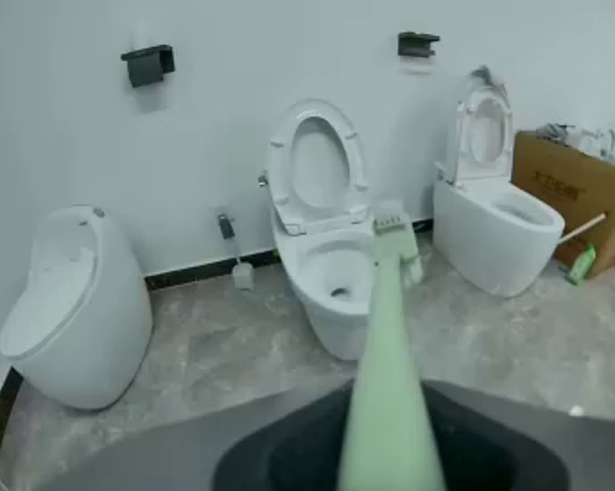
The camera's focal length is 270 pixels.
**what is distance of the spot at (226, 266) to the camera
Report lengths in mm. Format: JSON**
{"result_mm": 1522}

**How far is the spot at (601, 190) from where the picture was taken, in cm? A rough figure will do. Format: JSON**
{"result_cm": 83}

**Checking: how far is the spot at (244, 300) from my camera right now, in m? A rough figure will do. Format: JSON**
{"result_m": 1.35}

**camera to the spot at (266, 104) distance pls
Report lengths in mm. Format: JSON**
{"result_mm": 1135}

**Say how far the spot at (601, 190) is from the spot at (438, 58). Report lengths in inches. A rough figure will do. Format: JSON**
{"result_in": 43}

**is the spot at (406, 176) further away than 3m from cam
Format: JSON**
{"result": false}

